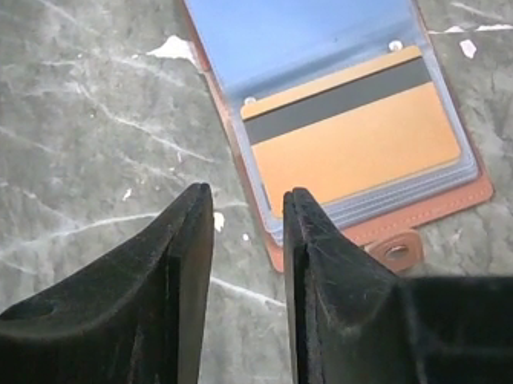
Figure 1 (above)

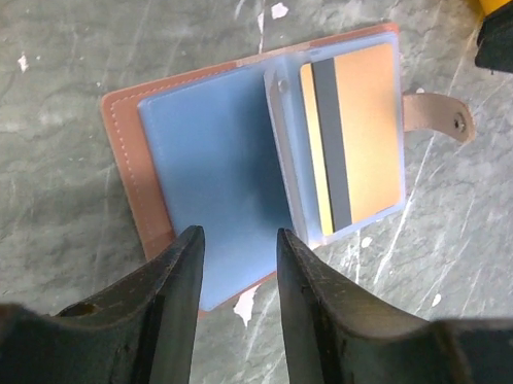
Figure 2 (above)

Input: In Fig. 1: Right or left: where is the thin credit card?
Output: Right.
